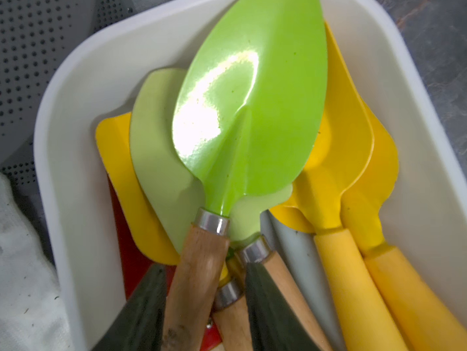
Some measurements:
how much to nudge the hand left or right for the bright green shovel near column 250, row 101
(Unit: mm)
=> About 24 millimetres to the right.
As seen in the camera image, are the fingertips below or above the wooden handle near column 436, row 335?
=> In the camera image, the fingertips are above the wooden handle near column 436, row 335.
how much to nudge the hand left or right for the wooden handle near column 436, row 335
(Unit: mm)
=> About 97 millimetres to the right.
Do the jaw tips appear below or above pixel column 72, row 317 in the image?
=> The jaw tips appear above pixel column 72, row 317 in the image.
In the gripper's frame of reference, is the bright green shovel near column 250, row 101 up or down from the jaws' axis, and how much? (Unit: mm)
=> Shift 60 millimetres up.
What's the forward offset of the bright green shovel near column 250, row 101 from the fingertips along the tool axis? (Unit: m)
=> 0.045 metres along the approach axis.
